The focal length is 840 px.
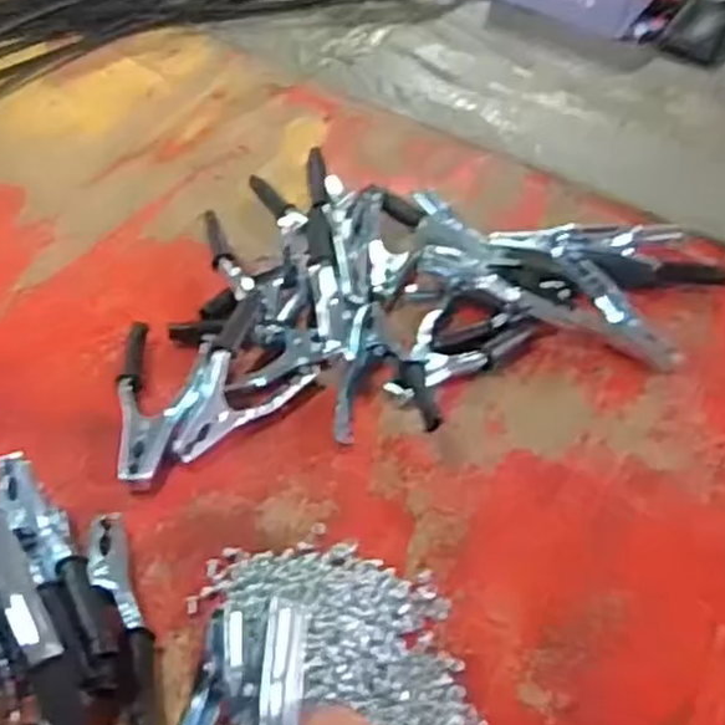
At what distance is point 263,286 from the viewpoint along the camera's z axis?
0.711m

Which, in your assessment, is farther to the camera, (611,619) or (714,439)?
(714,439)

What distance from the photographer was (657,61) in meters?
1.120

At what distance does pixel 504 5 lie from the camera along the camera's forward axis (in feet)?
3.840

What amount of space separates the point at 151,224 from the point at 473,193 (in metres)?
0.332

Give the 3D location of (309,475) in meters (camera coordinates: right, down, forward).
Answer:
(-0.043, 0.085, 0.635)

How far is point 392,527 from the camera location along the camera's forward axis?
2.019 feet

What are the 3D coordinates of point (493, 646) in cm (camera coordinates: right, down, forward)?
(8.0, 18.3, 57.1)

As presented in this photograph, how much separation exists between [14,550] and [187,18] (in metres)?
0.832

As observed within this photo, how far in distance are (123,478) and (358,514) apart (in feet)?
0.564

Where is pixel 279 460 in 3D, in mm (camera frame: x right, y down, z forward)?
(-66, 75, 637)

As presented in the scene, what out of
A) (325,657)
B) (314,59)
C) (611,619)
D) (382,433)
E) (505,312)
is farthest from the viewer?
(314,59)

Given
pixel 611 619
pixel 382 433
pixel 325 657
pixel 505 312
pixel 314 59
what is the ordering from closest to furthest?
1. pixel 325 657
2. pixel 611 619
3. pixel 382 433
4. pixel 505 312
5. pixel 314 59

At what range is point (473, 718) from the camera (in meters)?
0.532

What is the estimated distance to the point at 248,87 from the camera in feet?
3.255

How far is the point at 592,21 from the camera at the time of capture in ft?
3.772

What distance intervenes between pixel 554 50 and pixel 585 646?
0.797m

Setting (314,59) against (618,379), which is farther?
(314,59)

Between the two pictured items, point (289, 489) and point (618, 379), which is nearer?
point (289, 489)

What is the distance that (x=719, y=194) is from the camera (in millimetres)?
976

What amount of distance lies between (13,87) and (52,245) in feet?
1.006

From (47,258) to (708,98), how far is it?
0.806m

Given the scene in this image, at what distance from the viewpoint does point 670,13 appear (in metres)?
1.175
